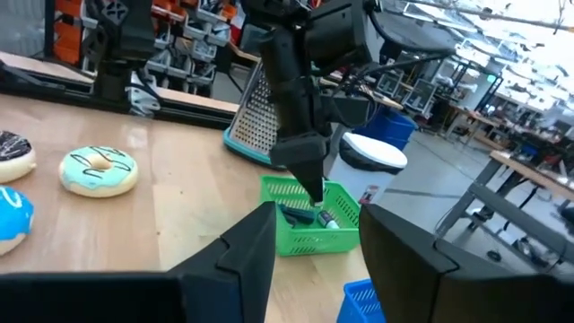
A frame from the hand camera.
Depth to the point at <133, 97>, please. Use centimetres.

53.0 centimetres.

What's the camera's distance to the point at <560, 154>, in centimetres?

224.3 centimetres.

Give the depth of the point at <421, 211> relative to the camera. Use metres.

2.696 metres.

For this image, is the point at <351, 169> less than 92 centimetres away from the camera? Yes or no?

No.

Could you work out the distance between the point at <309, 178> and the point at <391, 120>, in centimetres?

282.2 centimetres.

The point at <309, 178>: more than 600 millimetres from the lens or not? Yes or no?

No.

